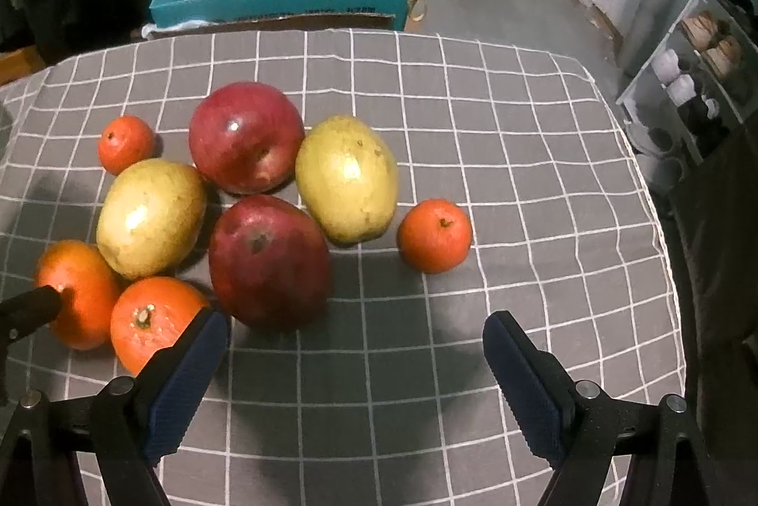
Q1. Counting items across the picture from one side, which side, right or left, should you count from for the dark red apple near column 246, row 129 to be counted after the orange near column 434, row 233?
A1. right

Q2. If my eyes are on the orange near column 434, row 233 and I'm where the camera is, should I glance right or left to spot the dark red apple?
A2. left

